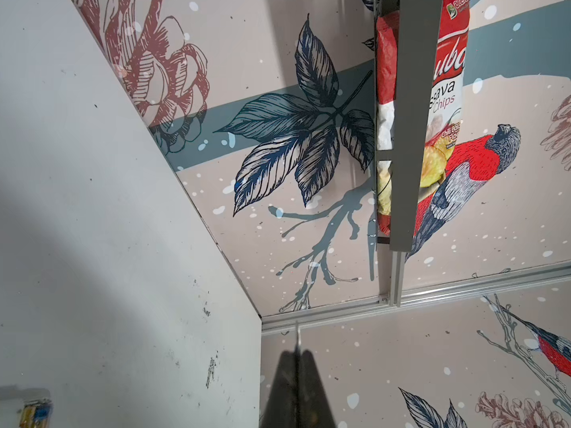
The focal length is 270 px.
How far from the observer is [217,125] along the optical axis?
1.552 feet

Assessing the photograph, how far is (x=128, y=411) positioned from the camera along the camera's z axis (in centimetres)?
29.2

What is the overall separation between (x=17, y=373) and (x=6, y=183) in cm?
13.4

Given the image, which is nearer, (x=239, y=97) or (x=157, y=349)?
(x=157, y=349)

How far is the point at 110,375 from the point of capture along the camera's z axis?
278 mm

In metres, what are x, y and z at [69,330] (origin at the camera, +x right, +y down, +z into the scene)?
(-0.191, 0.096, 0.245)

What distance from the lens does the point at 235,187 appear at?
559 mm

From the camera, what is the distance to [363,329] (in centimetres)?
80.7

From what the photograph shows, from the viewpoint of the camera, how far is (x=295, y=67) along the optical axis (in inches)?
16.57

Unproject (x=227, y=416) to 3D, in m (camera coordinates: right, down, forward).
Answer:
(-0.106, 0.348, 0.506)

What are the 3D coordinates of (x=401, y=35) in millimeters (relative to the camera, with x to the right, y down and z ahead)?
(110, -158, 248)

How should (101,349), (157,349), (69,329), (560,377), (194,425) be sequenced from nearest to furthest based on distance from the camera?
1. (69,329)
2. (101,349)
3. (157,349)
4. (194,425)
5. (560,377)

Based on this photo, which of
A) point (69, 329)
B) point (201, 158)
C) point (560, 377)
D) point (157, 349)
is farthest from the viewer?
point (560, 377)

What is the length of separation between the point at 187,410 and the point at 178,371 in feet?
0.181

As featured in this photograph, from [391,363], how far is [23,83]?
2.819ft

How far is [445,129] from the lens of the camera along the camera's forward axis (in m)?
0.379

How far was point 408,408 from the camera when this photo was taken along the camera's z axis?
2.130 ft

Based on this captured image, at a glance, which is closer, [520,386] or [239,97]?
[239,97]

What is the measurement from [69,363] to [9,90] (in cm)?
22.2

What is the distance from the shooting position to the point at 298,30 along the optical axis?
388 millimetres

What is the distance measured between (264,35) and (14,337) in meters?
0.414

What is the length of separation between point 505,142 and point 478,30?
23.5 cm

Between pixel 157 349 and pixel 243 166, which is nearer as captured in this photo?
pixel 157 349
